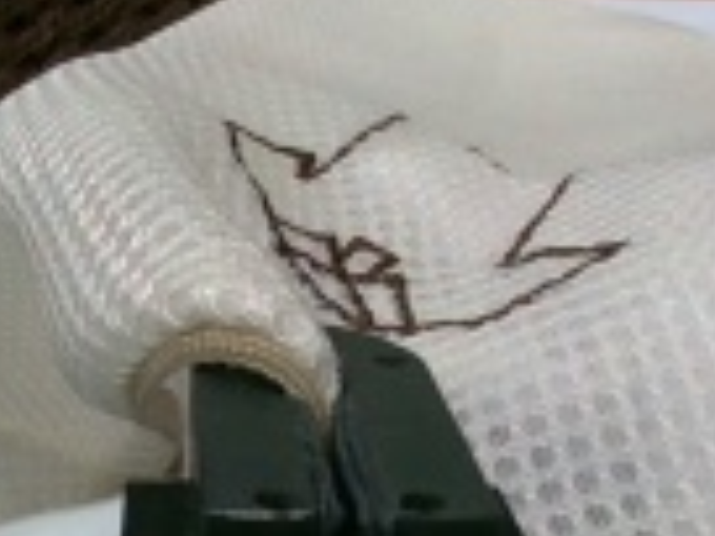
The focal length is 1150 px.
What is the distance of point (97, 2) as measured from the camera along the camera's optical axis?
13.79 inches

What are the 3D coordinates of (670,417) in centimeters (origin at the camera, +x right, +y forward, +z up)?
(3.4, 13.1, -1.7)

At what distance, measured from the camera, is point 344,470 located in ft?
0.293

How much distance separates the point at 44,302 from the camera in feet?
0.414

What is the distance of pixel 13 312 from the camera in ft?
0.465

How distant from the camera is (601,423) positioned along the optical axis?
0.130 m

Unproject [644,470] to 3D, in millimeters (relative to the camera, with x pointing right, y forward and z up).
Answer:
(30, 125, -22)

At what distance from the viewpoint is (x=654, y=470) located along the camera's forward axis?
0.125 meters

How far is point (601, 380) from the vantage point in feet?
0.452

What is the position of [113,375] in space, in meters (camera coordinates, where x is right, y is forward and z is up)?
(-0.024, 0.108, -0.010)

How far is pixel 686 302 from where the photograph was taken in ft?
0.514

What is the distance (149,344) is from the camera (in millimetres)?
103

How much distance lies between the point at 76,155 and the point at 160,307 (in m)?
0.035
